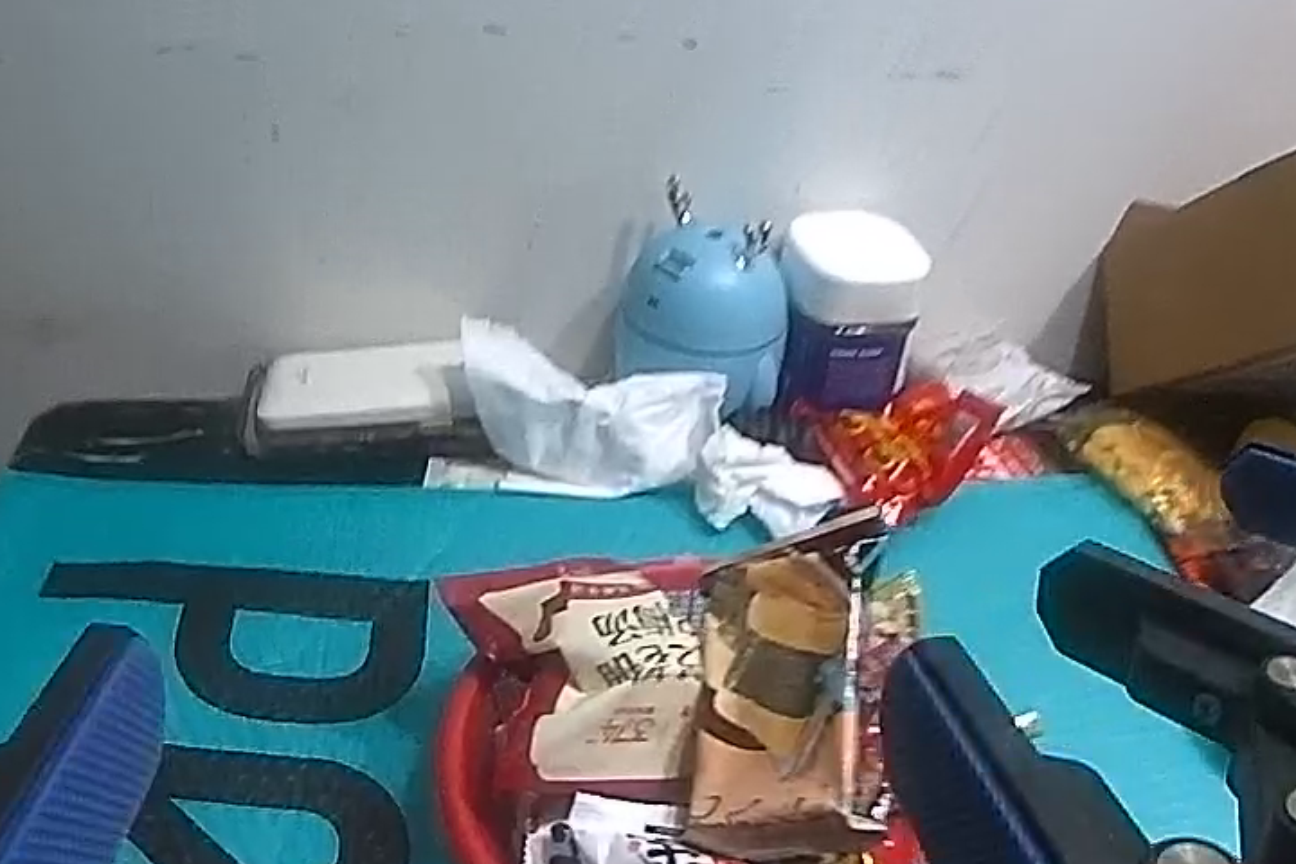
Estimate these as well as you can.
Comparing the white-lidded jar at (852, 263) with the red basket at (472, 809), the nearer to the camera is the red basket.
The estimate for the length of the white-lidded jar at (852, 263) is 101 mm.
